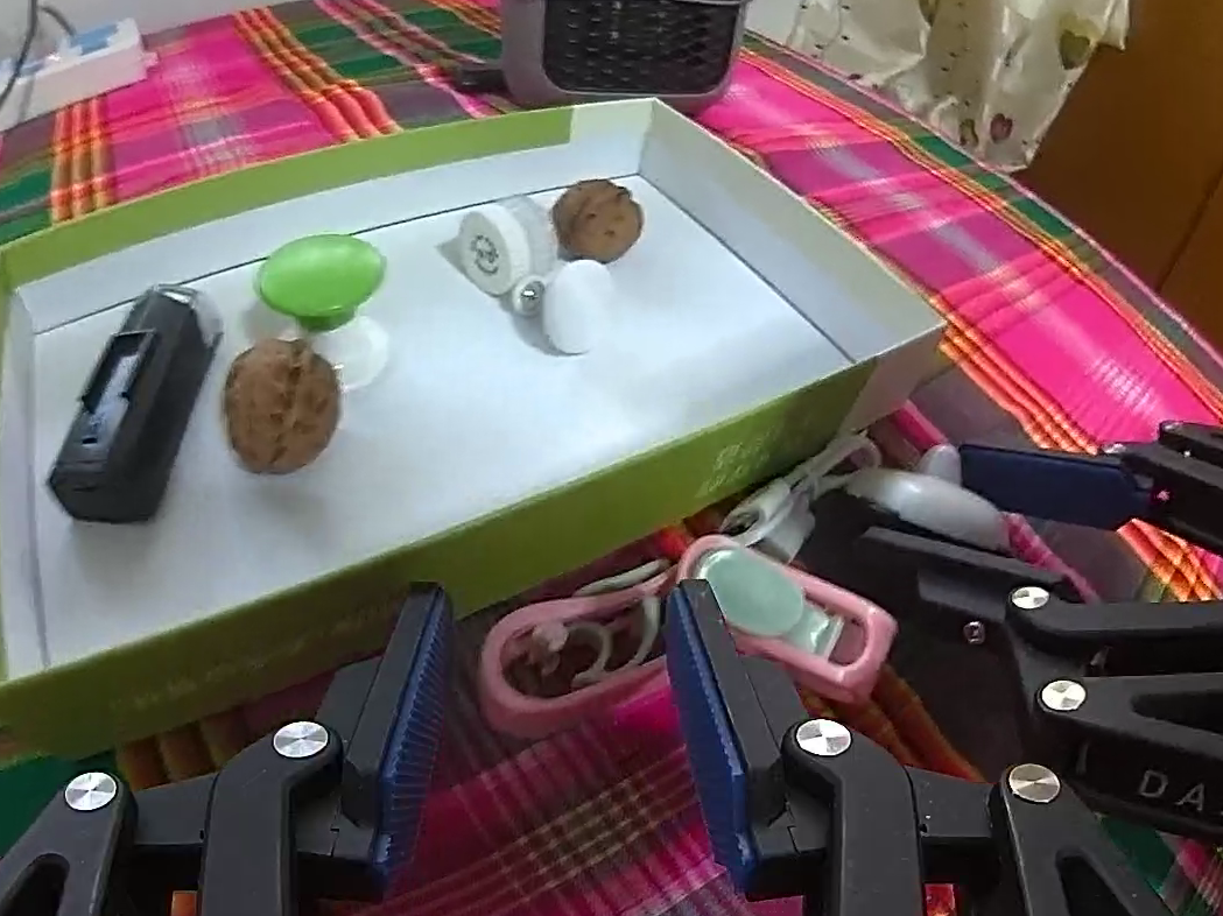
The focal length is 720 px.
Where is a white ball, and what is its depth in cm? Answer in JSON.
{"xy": [581, 296], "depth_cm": 19.0}
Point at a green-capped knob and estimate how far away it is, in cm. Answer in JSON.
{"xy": [315, 280], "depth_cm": 16.6}
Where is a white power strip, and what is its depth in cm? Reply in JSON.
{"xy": [102, 60], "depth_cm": 31.0}
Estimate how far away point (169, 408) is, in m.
0.156
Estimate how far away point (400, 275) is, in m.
0.218
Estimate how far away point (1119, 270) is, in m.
0.308
